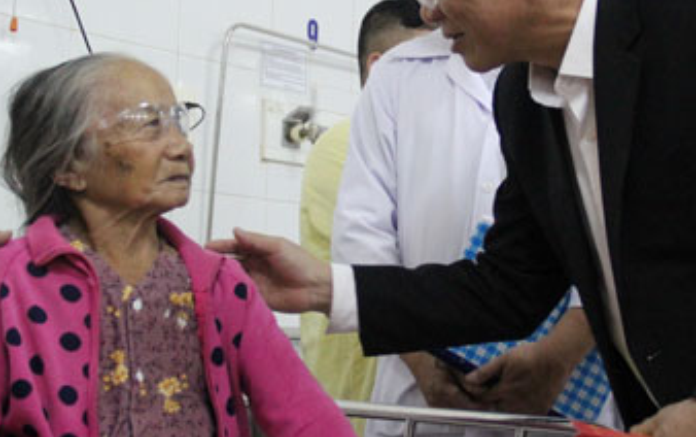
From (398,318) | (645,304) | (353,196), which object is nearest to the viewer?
(645,304)

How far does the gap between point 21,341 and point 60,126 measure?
39cm

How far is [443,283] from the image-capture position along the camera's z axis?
2.09 metres

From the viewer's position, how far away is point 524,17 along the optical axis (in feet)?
5.70

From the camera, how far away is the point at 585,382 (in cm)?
230

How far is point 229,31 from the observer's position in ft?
13.2

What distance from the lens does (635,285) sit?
165cm

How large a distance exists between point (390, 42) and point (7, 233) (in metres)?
1.38

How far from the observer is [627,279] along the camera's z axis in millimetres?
1658

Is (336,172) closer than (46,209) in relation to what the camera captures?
No

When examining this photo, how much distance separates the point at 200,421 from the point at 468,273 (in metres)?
0.58

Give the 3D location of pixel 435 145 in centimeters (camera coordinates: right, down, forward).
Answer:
(18, -15, 246)

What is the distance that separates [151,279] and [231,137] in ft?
7.56

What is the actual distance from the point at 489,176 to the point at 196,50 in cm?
179

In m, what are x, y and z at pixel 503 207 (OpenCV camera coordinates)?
(0.28, -0.02, 2.09)

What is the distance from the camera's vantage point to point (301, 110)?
14.1 feet

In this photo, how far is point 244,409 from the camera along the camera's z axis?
1.84m

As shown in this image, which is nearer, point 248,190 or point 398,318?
point 398,318

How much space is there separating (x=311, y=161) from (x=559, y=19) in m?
1.30

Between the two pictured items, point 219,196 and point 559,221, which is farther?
point 219,196

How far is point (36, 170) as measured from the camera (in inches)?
74.6

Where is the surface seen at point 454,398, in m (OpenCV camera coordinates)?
(0.21, 0.35, 2.32)

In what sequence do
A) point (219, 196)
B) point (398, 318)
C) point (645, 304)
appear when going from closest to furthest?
1. point (645, 304)
2. point (398, 318)
3. point (219, 196)
